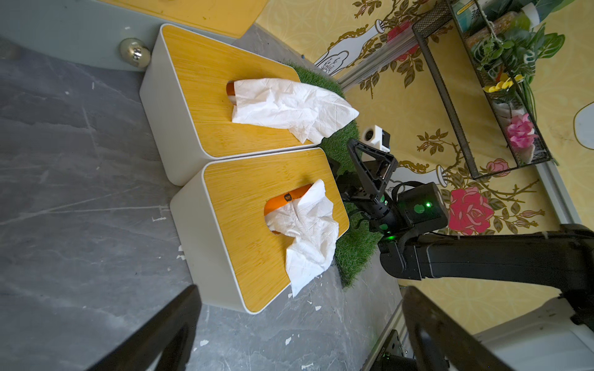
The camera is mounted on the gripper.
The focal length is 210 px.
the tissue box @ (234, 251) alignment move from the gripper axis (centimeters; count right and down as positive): (-5.4, 4.1)
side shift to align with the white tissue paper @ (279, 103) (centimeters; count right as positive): -2.0
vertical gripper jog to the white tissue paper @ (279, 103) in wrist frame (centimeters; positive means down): -5.6
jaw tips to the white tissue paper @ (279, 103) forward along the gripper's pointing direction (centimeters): 16.7
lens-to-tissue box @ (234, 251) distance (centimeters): 17.3
